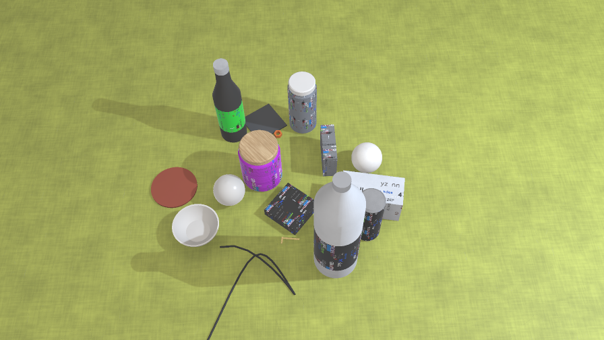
how far apart the bottle at (338, 226) and the box at (328, 150)
I need it in m.
Best guess: 0.30 metres.

I'm wondering how far the spot at (267, 179) is from the ball at (228, 189). I need it in m.
Estimated: 0.08 metres.

Assess if the ball at (228, 189) is at a larger distance from the camera than the bottle at (338, 226). Yes or no?
Yes.

How far away does the box at (328, 150) sit from the point where this was shot in m?
That's 1.22 metres.

I need the actual distance from the bowl at (195, 225) to the spot at (178, 175), not the on-screen one. I need it in m.
Around 0.13 metres.

Guess how far the bowl at (195, 225) is from the lens. I need it in m.
It's 1.21 metres away.

Tell me the distance from the viewpoint to the spot at (476, 144). I need it in m.
1.31 metres from the camera.

